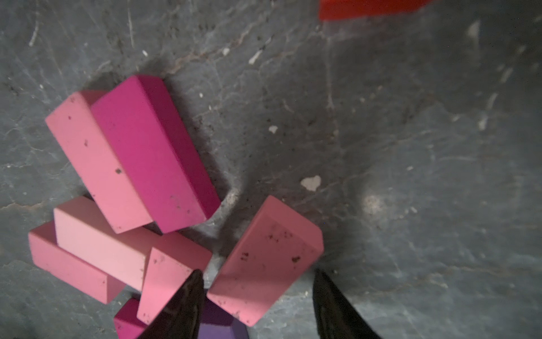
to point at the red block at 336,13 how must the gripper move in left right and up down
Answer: Right: 2.2 cm / up: 10.2 cm
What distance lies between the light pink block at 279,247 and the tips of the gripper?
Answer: About 2.6 cm
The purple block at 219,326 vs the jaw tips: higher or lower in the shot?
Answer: Lower
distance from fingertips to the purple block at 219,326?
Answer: About 4.2 cm
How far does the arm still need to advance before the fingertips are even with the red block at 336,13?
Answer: About 0.9 cm
